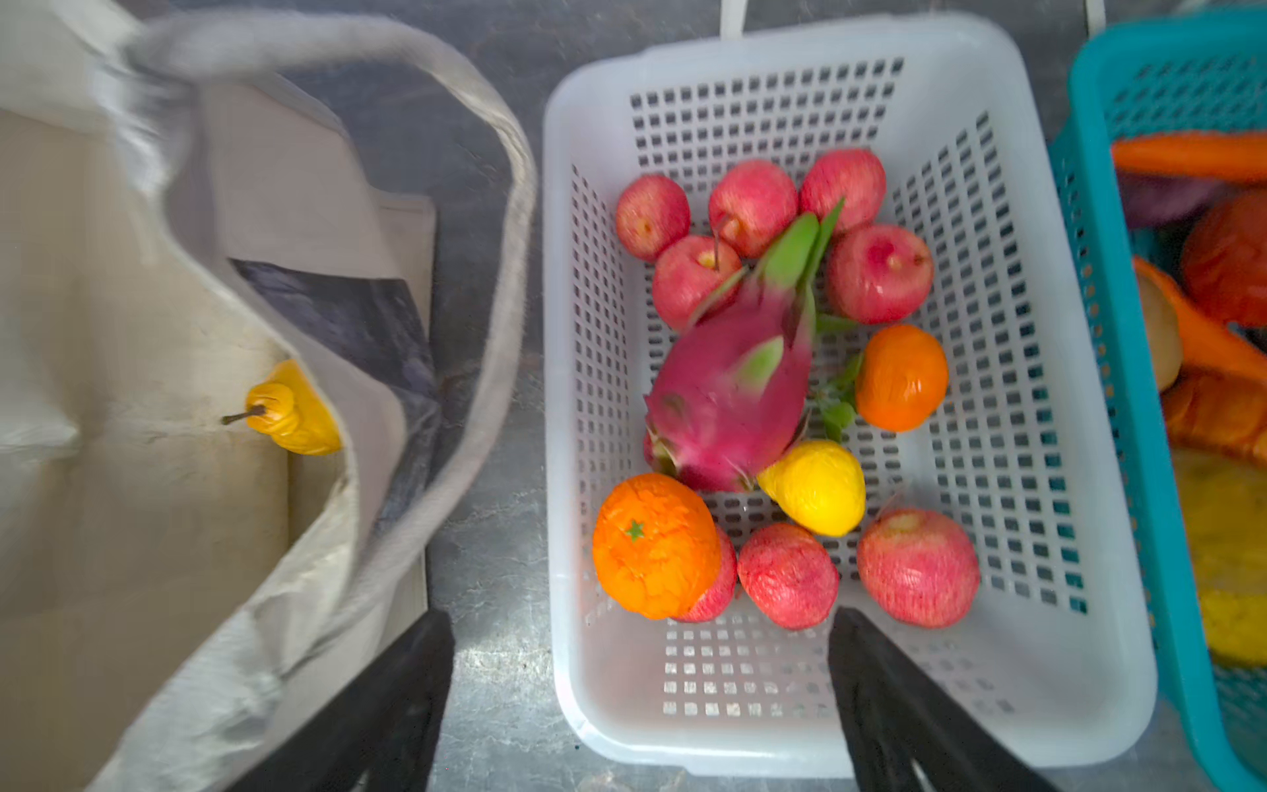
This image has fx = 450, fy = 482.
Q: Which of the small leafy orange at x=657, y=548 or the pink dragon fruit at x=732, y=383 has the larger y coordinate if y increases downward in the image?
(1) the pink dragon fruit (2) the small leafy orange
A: (2) the small leafy orange
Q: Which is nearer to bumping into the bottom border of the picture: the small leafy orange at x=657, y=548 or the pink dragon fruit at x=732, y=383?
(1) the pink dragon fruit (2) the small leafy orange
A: (2) the small leafy orange
